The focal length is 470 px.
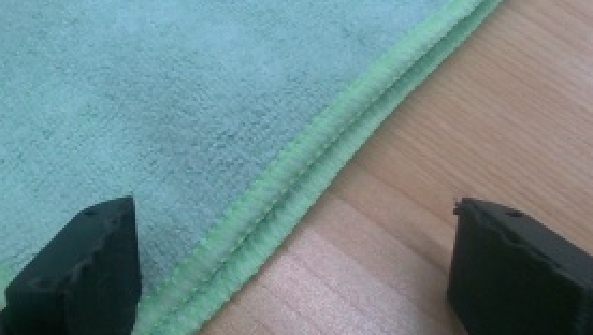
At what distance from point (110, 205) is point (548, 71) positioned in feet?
0.408

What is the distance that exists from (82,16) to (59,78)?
0.023 m

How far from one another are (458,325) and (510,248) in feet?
0.113

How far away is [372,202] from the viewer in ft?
0.380

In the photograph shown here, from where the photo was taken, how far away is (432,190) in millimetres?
118

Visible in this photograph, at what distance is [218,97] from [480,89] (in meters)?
0.072

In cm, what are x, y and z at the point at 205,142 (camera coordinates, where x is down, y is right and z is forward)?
(-0.6, -2.3, 11.6)

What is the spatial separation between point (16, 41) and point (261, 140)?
0.248 feet

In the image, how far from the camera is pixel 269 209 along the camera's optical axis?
0.356 feet

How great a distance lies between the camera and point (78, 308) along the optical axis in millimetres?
60

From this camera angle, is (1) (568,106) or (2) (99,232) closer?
(2) (99,232)

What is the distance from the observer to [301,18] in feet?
0.457

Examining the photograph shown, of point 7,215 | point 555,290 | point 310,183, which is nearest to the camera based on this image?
point 555,290

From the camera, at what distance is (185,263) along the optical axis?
0.101 meters

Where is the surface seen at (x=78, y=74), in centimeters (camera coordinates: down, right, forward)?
(-2.6, -6.1, 12.7)

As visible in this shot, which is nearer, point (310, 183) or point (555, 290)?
point (555, 290)

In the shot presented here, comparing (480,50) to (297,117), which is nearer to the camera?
(297,117)

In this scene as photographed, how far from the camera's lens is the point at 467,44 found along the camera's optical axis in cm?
14.4

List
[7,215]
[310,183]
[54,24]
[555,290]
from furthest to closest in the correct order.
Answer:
[54,24] > [310,183] > [7,215] > [555,290]

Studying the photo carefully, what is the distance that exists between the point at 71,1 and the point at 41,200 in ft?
0.244

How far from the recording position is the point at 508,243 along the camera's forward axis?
0.248ft

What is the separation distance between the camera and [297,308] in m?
0.101

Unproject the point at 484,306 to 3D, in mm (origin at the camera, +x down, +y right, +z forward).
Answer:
(24, 32, 80)
